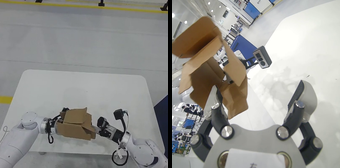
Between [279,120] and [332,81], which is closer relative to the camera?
[332,81]

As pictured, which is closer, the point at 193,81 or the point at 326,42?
the point at 193,81

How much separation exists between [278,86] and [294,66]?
11.0 centimetres

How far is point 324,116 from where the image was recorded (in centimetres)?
19.7

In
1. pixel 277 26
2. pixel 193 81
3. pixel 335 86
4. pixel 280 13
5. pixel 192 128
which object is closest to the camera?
pixel 193 81

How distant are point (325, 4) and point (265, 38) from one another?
248.0cm

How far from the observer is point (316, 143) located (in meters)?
0.061

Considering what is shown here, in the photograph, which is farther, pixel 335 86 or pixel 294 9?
pixel 294 9

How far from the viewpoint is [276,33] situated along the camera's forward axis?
581 mm

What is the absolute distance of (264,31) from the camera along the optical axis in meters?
2.855

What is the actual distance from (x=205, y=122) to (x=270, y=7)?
550.0cm

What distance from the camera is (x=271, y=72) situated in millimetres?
433

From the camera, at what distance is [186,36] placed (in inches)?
3.91

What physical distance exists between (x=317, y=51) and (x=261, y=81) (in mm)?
283

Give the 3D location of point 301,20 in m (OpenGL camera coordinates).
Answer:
(0.270, 0.375, -0.418)

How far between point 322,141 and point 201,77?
0.303m

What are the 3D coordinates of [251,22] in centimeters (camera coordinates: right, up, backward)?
(-29.7, 425.0, -493.0)

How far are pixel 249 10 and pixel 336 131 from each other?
6418mm

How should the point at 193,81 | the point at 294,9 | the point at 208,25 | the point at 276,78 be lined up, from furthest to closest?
the point at 294,9 > the point at 276,78 > the point at 193,81 > the point at 208,25

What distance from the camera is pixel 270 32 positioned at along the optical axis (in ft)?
7.958

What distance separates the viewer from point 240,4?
14.100 feet

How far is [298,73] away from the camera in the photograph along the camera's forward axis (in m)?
0.303

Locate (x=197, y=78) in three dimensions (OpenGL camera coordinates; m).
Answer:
(-0.104, 0.010, -0.131)
